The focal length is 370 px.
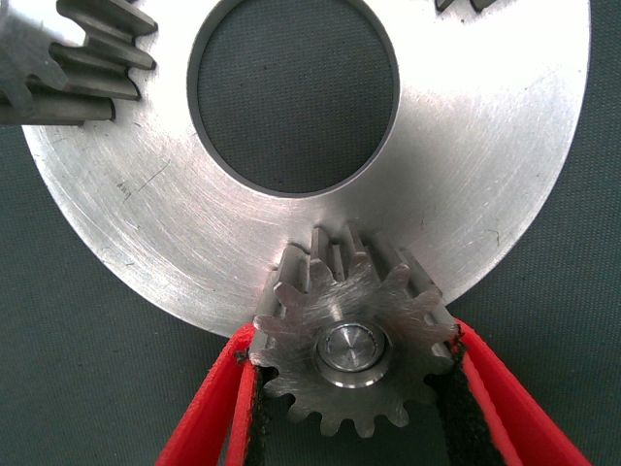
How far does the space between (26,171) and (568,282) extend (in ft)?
0.523

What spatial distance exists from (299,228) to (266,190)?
0.044 feet

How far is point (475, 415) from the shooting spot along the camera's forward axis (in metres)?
0.065

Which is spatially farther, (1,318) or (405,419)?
(1,318)

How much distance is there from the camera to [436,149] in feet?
0.303

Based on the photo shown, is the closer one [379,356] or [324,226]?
[379,356]

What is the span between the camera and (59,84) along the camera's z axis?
70mm

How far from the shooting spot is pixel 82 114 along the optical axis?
8.0cm

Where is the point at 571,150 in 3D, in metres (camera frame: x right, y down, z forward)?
(0.067, -0.020, 0.097)

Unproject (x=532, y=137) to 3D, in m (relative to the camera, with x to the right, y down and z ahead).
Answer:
(0.053, -0.022, 0.091)

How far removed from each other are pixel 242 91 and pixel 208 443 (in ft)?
0.260

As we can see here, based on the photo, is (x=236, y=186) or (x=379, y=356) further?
(x=236, y=186)

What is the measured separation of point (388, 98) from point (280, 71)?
2.8 cm

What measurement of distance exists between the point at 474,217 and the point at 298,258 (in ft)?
0.155

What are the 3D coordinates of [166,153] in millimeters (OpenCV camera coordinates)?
(-38, -19, 94)

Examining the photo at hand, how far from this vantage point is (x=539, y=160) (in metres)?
0.093

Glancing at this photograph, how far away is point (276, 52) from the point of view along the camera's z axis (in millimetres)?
94

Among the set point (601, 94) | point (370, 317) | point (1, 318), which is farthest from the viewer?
point (1, 318)

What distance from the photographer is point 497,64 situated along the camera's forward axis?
87 mm

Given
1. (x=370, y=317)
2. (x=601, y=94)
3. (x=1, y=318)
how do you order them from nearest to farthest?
(x=370, y=317) → (x=601, y=94) → (x=1, y=318)

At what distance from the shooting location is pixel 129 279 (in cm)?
10.4

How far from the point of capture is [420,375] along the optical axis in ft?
0.246

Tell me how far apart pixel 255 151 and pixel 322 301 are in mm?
48
